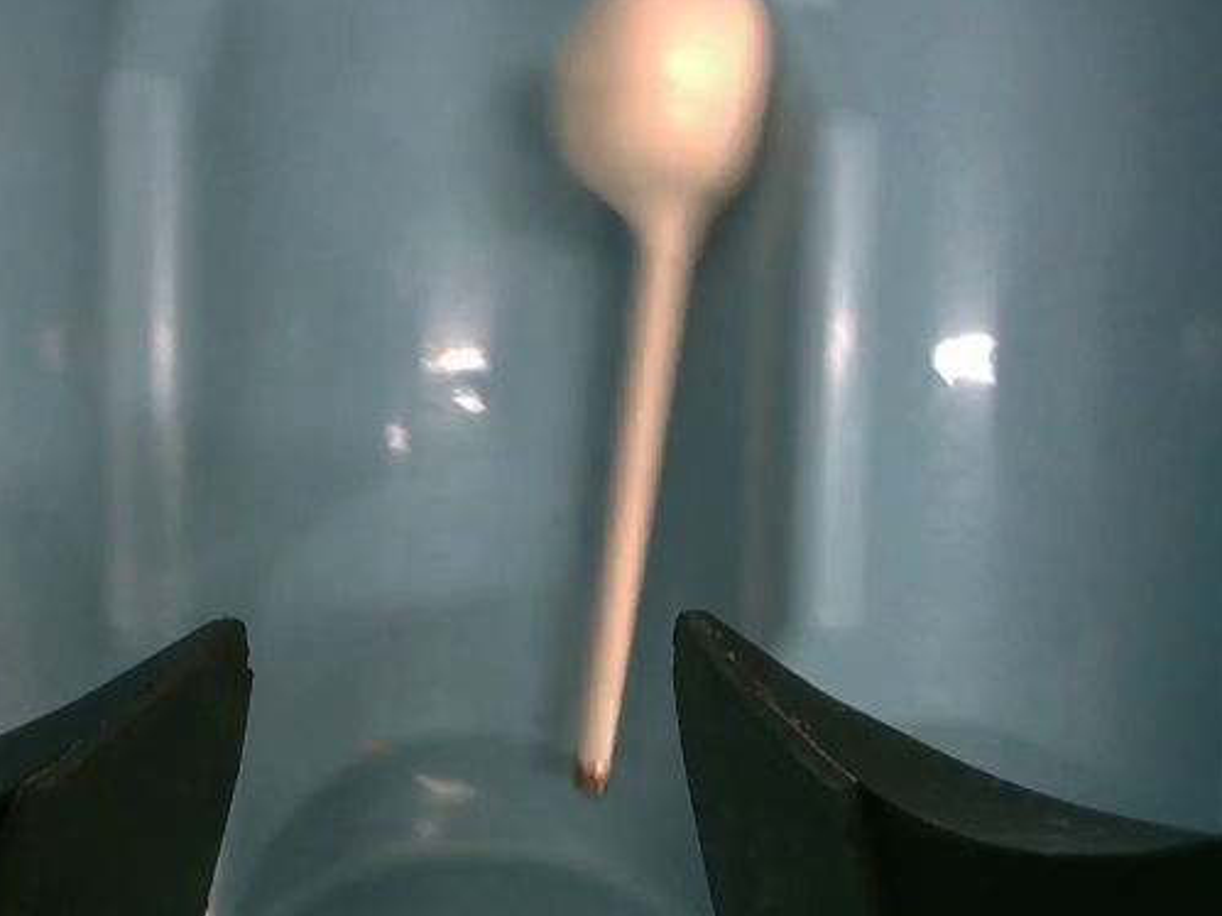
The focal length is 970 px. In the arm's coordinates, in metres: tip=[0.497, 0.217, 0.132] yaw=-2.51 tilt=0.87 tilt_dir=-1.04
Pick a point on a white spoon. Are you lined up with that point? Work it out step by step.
White spoon: at (662, 69)
Spot straight below the gripper: (436, 591)
Error right in the picture ≈ 0.042 m
Error up in the picture ≈ 0.102 m
Picture right, in the arm's axes = (cos(yaw), sin(yaw)) = (cos(-2.51), sin(-2.51)) = (-0.807, -0.590)
Picture up, in the arm's axes = (-sin(yaw), cos(yaw)) = (0.590, -0.807)
Move = error right × picture right + error up × picture up = 0.042 × (-0.807, -0.590) + 0.102 × (0.590, -0.807) = (0.026, -0.107) m
New position = tip + move = (0.497, 0.217) + (0.026, -0.107) = (0.523, 0.110) m
Distance to move = √(0.026² + (-0.107)²) = 0.110 m
Lined up (within 0.02 m)? 0.110 ≥ 0.02, so no
